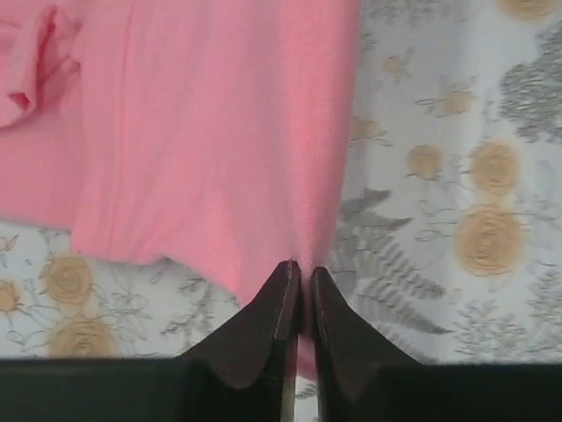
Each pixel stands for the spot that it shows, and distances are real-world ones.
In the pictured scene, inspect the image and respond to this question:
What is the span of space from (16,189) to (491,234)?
0.262 metres

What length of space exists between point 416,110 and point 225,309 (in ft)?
0.508

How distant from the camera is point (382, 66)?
27.4cm

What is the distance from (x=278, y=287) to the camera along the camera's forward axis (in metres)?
0.121

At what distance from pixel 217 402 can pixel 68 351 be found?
275 millimetres

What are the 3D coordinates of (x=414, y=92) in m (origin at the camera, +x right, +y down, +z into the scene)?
(0.076, -0.067, 0.273)

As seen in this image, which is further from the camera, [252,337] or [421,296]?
[421,296]

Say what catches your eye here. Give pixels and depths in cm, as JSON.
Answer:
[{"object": "salmon-pink t-shirt", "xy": [167, 75], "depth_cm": 25.2}, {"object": "tablecloth", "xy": [517, 100], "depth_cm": 27.0}]

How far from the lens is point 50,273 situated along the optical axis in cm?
28.4

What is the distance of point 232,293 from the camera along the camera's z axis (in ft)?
0.911

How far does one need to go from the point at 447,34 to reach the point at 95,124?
0.649ft

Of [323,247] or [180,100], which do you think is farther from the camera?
[180,100]

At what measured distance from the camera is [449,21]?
27.3 centimetres

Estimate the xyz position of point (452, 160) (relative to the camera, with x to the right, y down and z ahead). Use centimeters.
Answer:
(9.7, -2.8, 27.1)

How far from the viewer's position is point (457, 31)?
0.893ft

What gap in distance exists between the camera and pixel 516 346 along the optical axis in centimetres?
26.8

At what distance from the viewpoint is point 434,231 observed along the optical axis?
27.2cm
